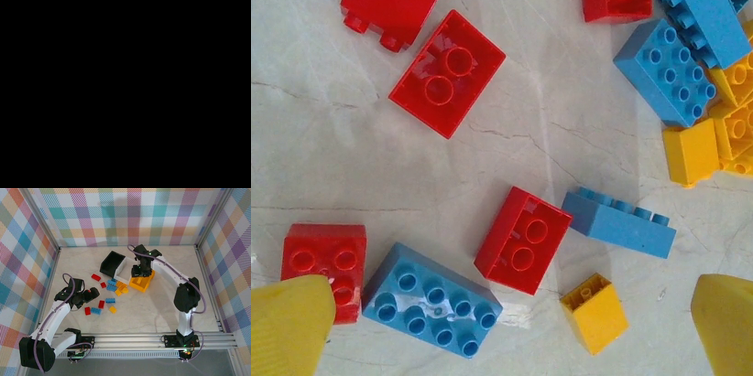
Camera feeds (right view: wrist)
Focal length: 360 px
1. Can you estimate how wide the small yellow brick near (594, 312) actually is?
approx. 34 mm
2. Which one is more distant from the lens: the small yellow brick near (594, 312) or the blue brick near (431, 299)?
the small yellow brick
